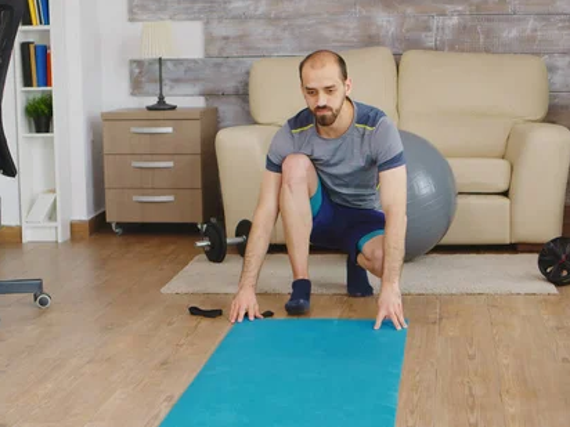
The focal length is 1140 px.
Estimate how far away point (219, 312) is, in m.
3.984
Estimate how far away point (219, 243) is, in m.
4.965
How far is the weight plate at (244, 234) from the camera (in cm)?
504.3
